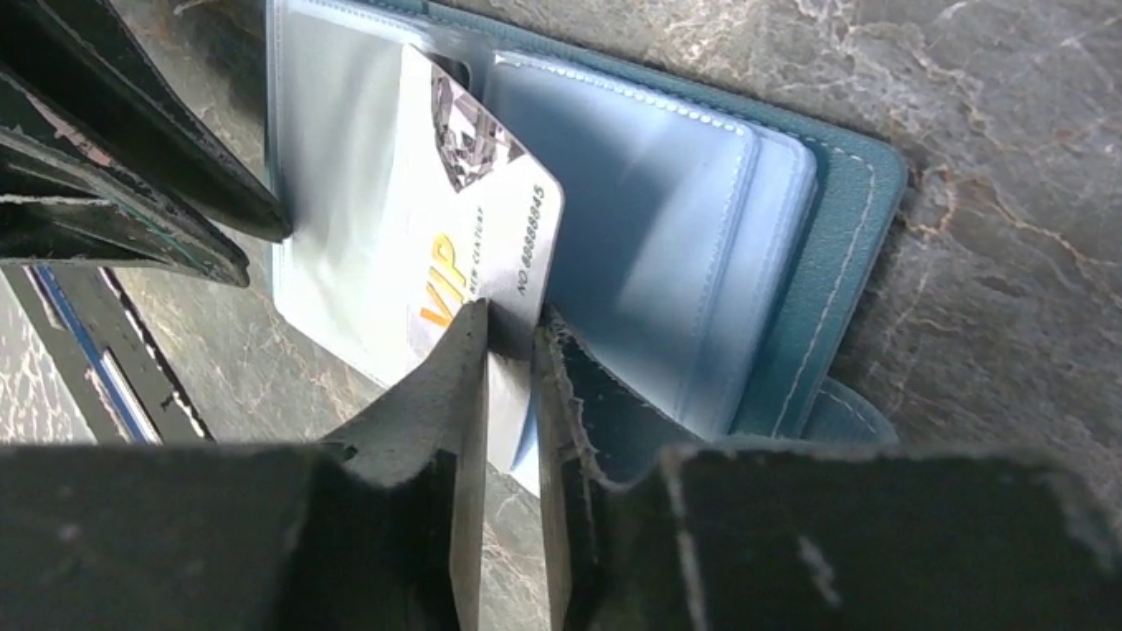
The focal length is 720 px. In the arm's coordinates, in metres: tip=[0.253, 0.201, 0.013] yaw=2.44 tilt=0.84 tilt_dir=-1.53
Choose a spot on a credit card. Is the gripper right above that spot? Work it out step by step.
Credit card: at (460, 227)
Spot straight below the gripper: (546, 299)
Gap right in the image ≈ -0.010 m
Gap up in the image ≈ 0.019 m
Image right, in the arm's axes = (cos(yaw), sin(yaw)) = (cos(2.44), sin(2.44)) = (-0.764, 0.645)
Image up, in the arm's axes = (-sin(yaw), cos(yaw)) = (-0.645, -0.764)
Move = gap right · image right + gap up · image up = -0.010 · (-0.764, 0.645) + 0.019 · (-0.645, -0.764) = (-0.005, -0.021) m
Goal = tip + move = (0.253, 0.201) + (-0.005, -0.021) = (0.248, 0.180) m
Distance to move = √((-0.005)² + (-0.021)²) = 0.022 m
Lined up (within 0.02 m)? 0.022 ≥ 0.02, so no
